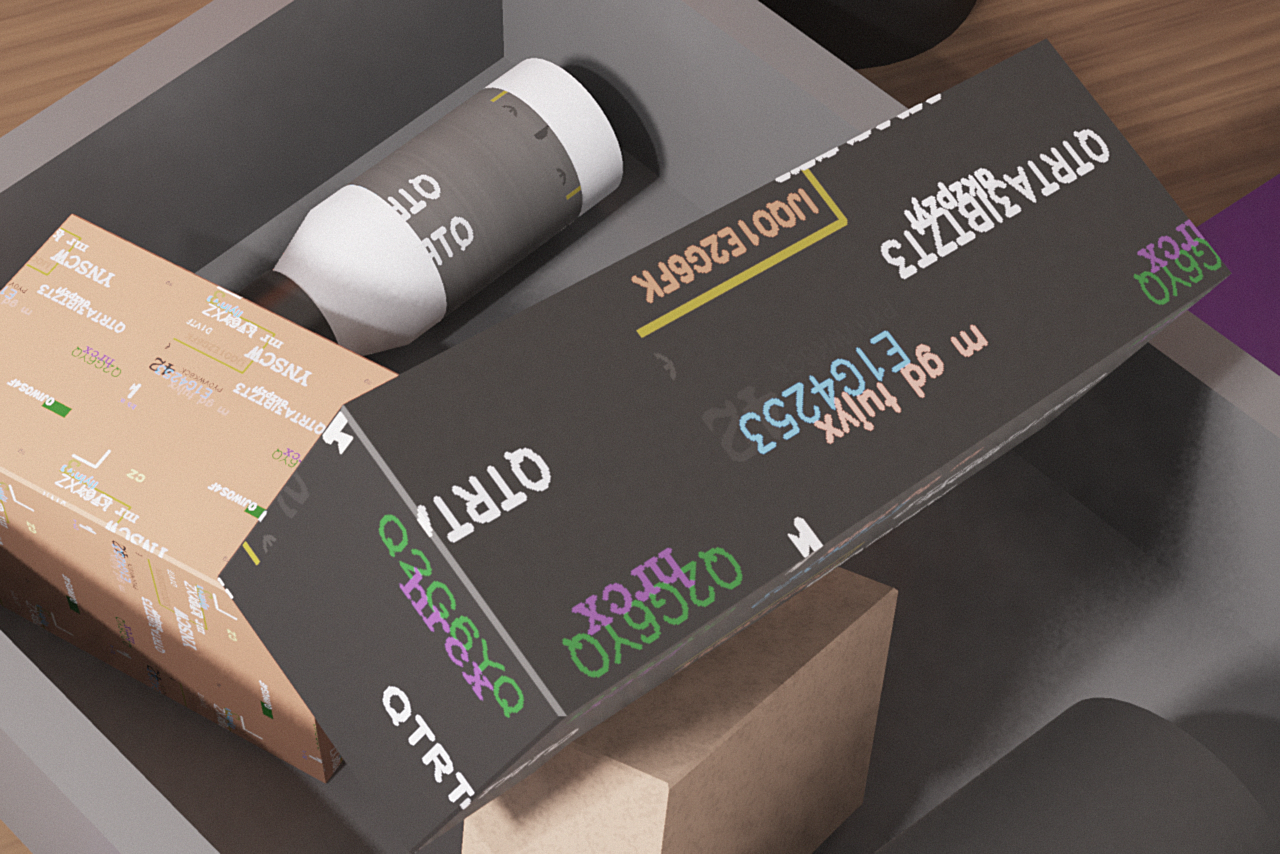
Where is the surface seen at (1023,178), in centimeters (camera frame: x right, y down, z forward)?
(8.0, -5.2, 52.8)

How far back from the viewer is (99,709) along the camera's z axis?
599 mm

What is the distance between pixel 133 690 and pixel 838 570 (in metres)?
0.173

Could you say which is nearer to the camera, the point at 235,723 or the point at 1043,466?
the point at 235,723

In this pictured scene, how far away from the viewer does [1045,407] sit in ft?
1.746

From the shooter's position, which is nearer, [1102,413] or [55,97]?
[1102,413]

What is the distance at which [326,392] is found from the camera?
0.565 meters

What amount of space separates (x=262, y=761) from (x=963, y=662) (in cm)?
16.9

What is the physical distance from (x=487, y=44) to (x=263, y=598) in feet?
0.908

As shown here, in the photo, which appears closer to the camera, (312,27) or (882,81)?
(312,27)

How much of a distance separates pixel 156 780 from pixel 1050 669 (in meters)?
0.214

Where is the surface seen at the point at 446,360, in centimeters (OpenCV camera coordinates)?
(-3.4, -1.2, 44.2)

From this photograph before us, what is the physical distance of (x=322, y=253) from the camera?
2.068ft

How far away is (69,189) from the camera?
2.014 feet

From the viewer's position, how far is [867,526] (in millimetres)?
496

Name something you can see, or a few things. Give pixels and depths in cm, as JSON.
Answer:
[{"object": "box", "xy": [721, 744], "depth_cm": 49.4}]

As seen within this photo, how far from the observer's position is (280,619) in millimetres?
473

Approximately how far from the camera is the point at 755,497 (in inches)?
18.04
